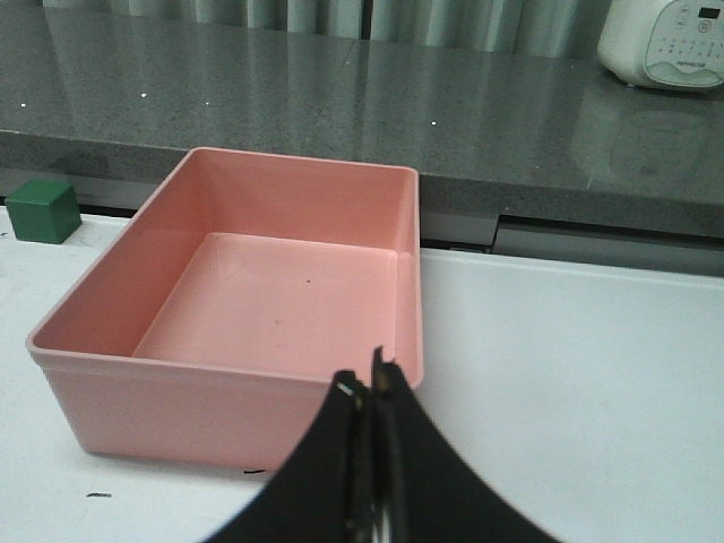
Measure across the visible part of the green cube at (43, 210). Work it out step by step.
Physical span ~ 7.2 cm
Edges: (33, 180), (54, 242)
Apparent span = sqrt((54 - 33)**2 + (242 - 180)**2) = 65 px
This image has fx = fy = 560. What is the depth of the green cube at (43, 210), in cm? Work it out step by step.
Distance from the camera = focal length * physical span / apparent span = 560 * 7.2 / 65 = 62.0 cm
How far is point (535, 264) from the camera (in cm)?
63.3
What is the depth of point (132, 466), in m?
0.385
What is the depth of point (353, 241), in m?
0.628
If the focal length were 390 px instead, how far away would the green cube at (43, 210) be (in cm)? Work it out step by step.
Distance from the camera = focal length * physical span / apparent span = 390 * 7.2 / 65 = 43.2 cm
